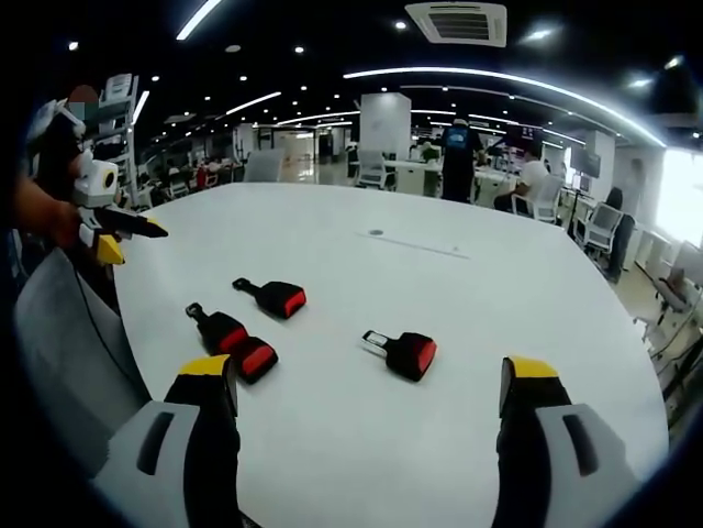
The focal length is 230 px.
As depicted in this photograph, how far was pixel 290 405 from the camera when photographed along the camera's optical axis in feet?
0.670

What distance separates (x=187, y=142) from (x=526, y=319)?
7.401 metres

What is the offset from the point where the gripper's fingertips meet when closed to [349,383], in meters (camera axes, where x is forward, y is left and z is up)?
(0.112, 0.014, -0.077)

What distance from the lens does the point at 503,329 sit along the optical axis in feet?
1.013

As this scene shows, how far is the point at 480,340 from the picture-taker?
29.2 cm

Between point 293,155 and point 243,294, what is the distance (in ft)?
20.913

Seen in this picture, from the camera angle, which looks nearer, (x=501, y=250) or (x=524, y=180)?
(x=501, y=250)

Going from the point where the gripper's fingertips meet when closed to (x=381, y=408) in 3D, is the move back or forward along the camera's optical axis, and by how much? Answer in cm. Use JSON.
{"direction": "forward", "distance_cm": 8.2}

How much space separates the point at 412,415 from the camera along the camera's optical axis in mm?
198

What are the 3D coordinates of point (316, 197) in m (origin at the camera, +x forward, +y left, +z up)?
(1.100, 0.206, 0.308)

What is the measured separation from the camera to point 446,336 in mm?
305

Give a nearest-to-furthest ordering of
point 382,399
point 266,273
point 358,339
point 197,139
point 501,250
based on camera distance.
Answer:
1. point 382,399
2. point 358,339
3. point 266,273
4. point 501,250
5. point 197,139

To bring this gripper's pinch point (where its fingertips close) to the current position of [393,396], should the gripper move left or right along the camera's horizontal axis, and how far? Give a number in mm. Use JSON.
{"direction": "right", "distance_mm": 34}

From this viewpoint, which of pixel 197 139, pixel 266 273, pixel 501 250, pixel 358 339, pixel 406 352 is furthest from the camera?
pixel 197 139

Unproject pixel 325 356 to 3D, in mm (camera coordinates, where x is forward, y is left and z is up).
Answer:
(271, 42, -121)

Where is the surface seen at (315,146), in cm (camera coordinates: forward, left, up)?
(584.5, 119.9, 314.3)

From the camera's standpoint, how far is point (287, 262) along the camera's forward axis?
49.5cm

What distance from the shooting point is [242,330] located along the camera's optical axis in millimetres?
264

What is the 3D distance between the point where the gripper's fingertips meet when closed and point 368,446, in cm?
12.0

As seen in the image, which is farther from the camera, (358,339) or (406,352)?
(358,339)

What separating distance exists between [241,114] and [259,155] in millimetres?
5583

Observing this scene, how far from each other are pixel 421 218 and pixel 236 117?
698.2 cm

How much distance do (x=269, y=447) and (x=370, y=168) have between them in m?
3.250

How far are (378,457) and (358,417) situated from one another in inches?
1.96

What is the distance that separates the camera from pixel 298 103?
543.4cm

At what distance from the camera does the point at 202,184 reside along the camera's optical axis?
3.918 meters

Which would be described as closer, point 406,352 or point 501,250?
point 406,352
